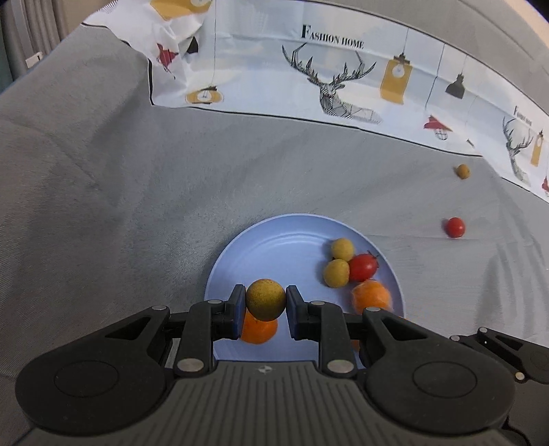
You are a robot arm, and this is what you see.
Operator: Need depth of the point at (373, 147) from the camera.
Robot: The point at (373, 147) sits about 37.6 centimeters away.
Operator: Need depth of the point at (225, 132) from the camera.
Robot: The point at (225, 132) sits about 34.5 centimeters away.
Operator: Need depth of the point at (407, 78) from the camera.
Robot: The point at (407, 78) sits about 41.7 centimeters away.
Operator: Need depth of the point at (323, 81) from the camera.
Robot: The point at (323, 81) sits about 44.5 centimeters away.
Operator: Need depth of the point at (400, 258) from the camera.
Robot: The point at (400, 258) sits about 28.1 centimeters away.
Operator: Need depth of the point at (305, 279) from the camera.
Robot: The point at (305, 279) sits about 24.9 centimeters away.
